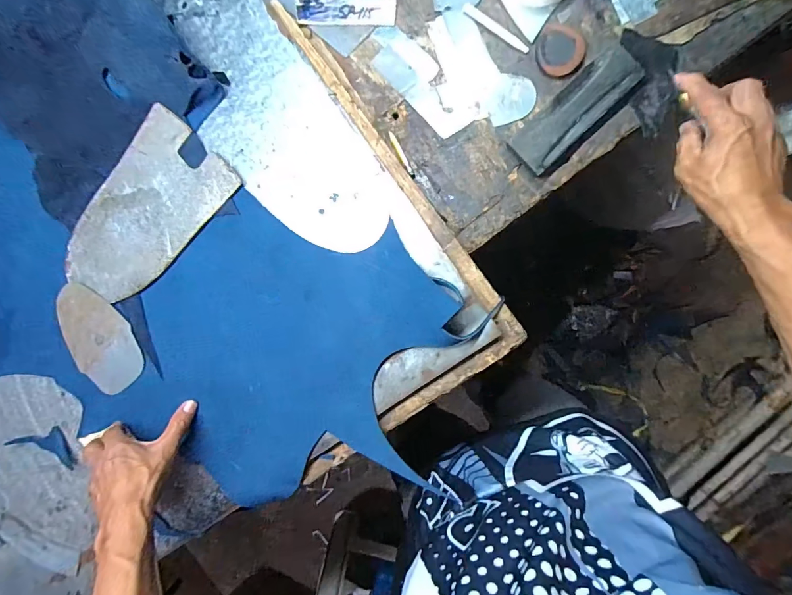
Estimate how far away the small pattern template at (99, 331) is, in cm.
51.4
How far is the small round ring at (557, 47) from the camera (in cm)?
44.6
